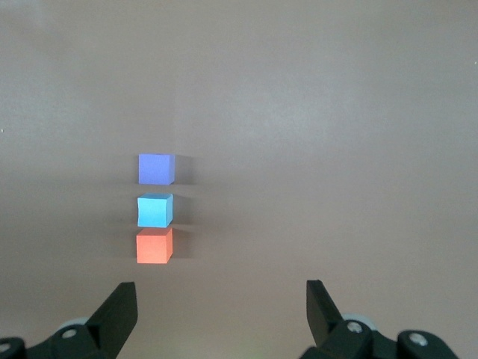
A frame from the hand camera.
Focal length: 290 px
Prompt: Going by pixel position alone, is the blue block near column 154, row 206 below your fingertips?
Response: No.

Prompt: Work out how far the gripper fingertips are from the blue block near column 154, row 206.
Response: 0.446 m.

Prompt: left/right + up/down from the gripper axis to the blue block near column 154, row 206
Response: Left 0.157 m / down 0.039 m.

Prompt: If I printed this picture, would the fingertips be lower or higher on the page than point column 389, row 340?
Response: Higher.

